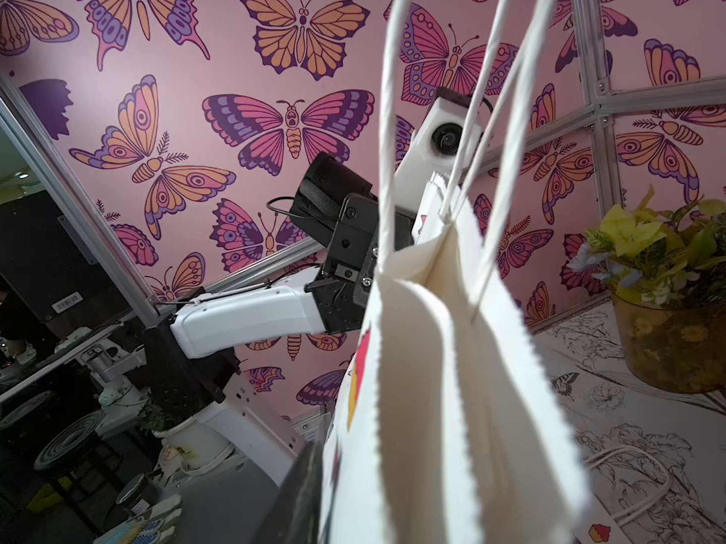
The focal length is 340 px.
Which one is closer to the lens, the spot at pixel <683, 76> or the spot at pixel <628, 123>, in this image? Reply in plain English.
The spot at pixel <683, 76> is nearer.
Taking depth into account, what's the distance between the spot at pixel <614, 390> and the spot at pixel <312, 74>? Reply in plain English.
Around 76.7 centimeters, point to point.
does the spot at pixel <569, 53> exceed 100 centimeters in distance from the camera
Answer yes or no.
No.
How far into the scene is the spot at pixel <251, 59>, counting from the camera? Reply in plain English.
I'd estimate 61.7 centimeters.
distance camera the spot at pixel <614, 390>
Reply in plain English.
That's 58.3 centimeters.
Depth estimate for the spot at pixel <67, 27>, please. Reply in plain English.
The depth is 57.4 centimeters.
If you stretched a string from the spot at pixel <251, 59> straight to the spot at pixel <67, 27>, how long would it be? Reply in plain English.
~29.6 centimeters
